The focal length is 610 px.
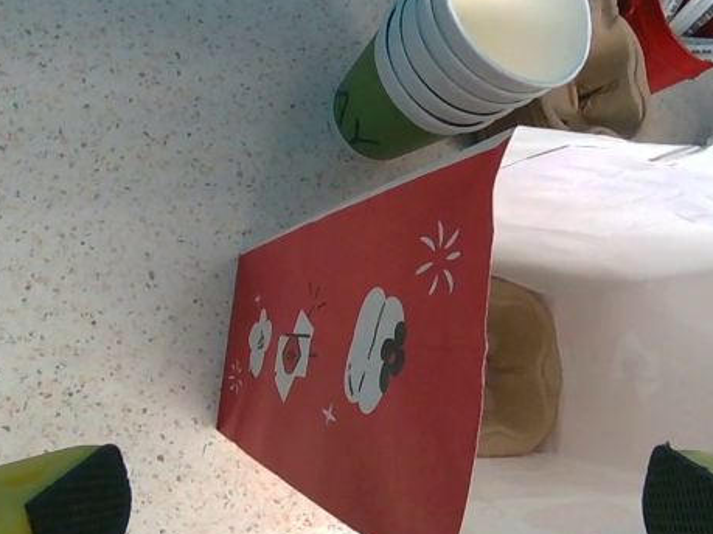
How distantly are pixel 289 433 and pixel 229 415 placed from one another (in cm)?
10.5

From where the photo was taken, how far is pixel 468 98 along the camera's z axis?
0.301 m

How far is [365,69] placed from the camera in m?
0.352

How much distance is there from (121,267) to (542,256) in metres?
0.244

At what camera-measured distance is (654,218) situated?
0.849 feet

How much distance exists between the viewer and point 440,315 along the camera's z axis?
16.1 cm

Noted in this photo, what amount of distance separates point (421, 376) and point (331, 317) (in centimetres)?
6.9

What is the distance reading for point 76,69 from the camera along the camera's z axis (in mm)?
359

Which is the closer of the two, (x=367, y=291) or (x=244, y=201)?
(x=367, y=291)

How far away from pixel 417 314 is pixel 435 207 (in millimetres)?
31

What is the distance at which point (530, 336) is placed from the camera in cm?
41.1

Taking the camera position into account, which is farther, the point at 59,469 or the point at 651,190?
the point at 651,190

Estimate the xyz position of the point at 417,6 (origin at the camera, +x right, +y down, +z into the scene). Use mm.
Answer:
(29, -126, 289)

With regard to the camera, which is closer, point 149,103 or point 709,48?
point 149,103

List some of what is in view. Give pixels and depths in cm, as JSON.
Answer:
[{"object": "red-and-white paper bag", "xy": [362, 396], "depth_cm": 19.3}]

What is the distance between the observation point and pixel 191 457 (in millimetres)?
357

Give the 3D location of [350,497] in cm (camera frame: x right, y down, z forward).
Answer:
(-0.2, 7.1, 18.8)

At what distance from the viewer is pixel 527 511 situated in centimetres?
25.6
